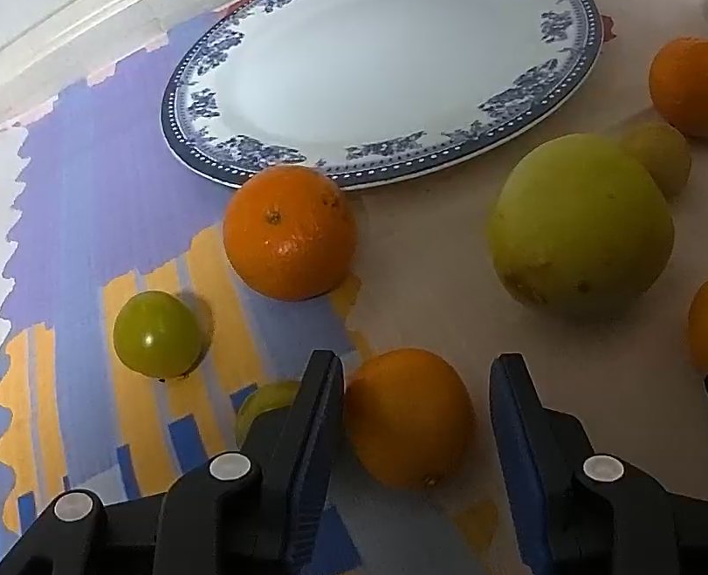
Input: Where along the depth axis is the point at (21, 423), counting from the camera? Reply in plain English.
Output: Maybe 18.0 centimeters.
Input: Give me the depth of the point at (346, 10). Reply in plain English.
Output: Close to 27.7 centimeters.
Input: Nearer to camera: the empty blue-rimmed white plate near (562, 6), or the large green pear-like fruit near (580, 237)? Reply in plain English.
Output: It looks like the large green pear-like fruit is nearer.
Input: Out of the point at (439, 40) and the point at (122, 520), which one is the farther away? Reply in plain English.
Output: The point at (439, 40) is further away.
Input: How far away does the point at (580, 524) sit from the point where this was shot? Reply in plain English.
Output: Maybe 7.1 centimeters.
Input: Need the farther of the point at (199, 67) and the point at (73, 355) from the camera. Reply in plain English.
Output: The point at (199, 67) is further away.
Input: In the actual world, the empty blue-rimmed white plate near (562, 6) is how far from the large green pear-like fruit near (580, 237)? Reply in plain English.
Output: 16.8 centimeters
